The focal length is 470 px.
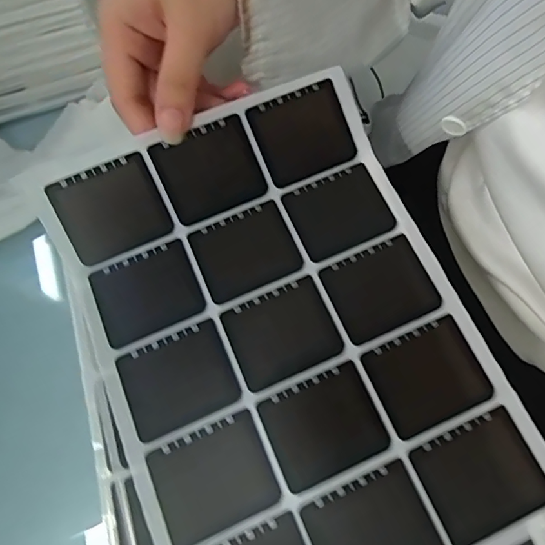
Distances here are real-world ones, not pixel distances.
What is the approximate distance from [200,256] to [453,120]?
179 millimetres

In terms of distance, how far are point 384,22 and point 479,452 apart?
0.308 m

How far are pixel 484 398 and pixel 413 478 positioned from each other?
53mm

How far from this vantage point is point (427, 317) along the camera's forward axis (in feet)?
0.814

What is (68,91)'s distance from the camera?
1.175ft

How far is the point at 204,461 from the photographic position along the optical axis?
0.775ft

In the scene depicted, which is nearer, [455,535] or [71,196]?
[455,535]

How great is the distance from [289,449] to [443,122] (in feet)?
0.726

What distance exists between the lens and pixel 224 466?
0.234m

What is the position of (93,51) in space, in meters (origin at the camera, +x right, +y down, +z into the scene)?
(-0.117, -0.146, 0.336)

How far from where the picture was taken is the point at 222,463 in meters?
0.235

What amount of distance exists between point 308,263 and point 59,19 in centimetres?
21.7

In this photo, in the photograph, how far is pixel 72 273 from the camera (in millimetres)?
281

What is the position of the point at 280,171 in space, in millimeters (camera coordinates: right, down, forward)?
(6, -59, 287)

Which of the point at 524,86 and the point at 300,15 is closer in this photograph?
the point at 524,86

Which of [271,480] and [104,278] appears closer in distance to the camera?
[271,480]

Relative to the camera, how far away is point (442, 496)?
0.216m

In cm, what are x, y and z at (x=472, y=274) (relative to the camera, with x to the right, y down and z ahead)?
(15.4, 0.3, 34.9)

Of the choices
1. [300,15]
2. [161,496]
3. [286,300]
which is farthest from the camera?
[300,15]

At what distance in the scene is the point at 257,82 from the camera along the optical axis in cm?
30.9

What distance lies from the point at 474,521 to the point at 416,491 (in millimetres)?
29

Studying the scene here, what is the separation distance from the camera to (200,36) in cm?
25.6

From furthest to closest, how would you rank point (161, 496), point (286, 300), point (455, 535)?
point (286, 300), point (161, 496), point (455, 535)
